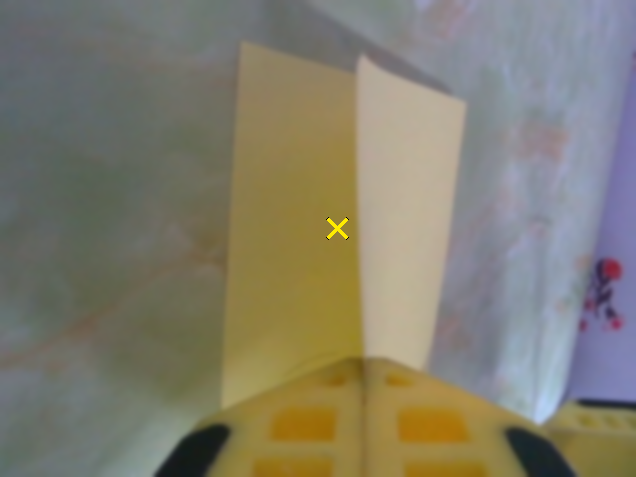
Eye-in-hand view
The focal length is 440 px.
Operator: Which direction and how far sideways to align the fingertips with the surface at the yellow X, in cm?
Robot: 0.8 cm left
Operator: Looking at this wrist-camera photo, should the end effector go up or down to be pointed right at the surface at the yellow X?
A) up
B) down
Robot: A
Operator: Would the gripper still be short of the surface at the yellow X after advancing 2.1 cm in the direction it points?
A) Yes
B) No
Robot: A
